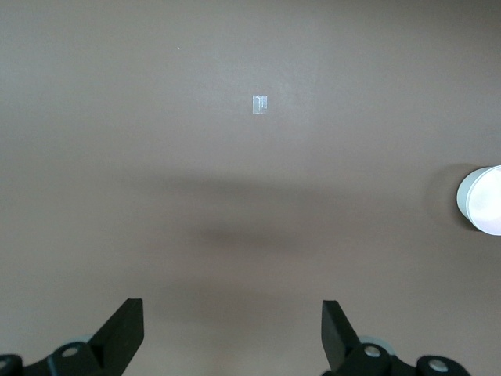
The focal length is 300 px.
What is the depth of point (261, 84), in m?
0.507
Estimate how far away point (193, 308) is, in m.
0.598
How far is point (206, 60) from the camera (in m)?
0.500
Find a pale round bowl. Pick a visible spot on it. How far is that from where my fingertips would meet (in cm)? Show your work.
Where the fingertips would meet: pixel (233, 306), depth ≈ 16.4 cm
Pale round bowl: pixel (481, 201), depth ≈ 51.4 cm
Forward = object depth − fingertip depth = 51.4 − 16.4 = 35.0 cm
Right of the fingertips ≈ 40.2 cm
Down from the fingertips ≈ -4.5 cm
Straight-line distance = √(forward² + right² + down²) = √(35.0² + 40.2² + (-4.5)²) = 53.5 cm
